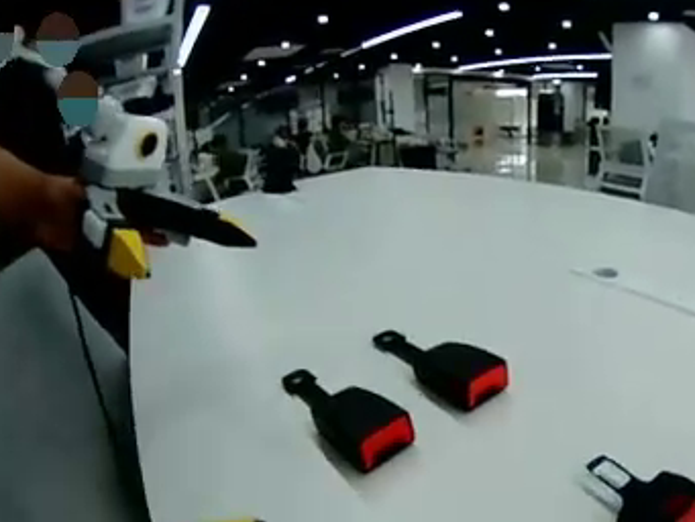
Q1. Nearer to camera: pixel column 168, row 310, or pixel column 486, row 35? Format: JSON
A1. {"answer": "pixel column 168, row 310"}

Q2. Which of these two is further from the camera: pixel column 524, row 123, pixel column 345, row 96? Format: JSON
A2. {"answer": "pixel column 345, row 96"}

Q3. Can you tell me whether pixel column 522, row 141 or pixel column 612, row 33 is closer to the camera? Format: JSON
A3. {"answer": "pixel column 612, row 33"}

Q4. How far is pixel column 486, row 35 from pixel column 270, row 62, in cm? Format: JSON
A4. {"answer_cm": 350}

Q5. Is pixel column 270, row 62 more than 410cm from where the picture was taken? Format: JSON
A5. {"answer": true}

